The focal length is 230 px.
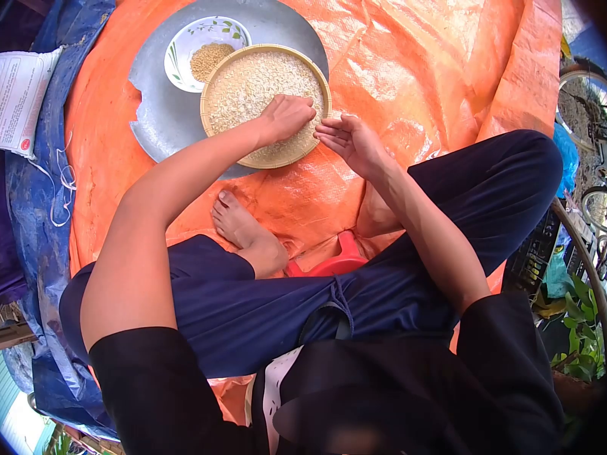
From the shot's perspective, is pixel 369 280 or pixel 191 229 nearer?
pixel 369 280

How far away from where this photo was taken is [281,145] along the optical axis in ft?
1.572

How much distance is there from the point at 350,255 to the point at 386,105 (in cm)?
38.4

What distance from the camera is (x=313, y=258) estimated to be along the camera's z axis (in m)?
0.619

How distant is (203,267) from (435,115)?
0.669 meters

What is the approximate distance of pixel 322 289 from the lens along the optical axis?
14.51 inches

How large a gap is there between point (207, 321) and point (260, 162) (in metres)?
0.353

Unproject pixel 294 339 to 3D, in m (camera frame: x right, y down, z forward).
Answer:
(-0.012, 0.164, 0.314)

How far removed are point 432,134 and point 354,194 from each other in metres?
0.296

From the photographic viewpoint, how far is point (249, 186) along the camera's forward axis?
0.531 m

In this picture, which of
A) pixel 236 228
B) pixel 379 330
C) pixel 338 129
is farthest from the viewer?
pixel 236 228

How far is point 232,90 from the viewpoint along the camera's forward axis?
0.402 metres

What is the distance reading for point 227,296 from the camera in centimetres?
26.5

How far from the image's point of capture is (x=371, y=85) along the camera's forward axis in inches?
19.20

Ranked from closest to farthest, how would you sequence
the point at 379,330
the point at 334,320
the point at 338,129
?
the point at 379,330 < the point at 334,320 < the point at 338,129

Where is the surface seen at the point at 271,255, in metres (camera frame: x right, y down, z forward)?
(-0.067, 0.059, 0.493)

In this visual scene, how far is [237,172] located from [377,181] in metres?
0.313

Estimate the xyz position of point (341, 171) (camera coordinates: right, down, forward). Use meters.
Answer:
(0.096, -0.138, 0.566)

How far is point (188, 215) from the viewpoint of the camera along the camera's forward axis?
0.521 m

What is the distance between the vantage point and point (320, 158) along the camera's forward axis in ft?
1.802

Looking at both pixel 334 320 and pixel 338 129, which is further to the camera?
pixel 338 129

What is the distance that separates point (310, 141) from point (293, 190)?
0.123 meters

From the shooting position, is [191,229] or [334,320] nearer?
[334,320]
